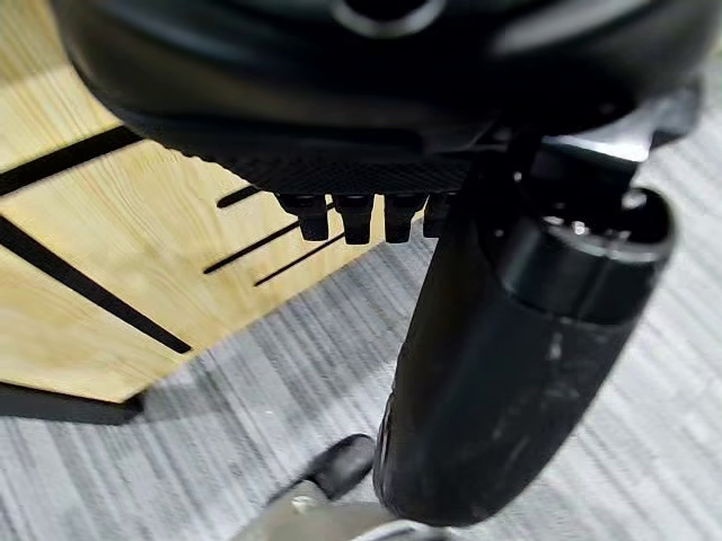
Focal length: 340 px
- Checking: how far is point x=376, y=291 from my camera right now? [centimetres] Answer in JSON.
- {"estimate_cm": 70.6}
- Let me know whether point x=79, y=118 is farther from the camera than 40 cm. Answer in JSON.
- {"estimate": false}
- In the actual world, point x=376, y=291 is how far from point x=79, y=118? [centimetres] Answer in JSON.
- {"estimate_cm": 56.0}
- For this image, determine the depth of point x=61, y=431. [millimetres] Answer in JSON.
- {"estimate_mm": 570}
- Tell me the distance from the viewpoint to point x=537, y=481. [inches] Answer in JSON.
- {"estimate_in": 23.5}
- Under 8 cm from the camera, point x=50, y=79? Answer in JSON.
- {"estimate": false}
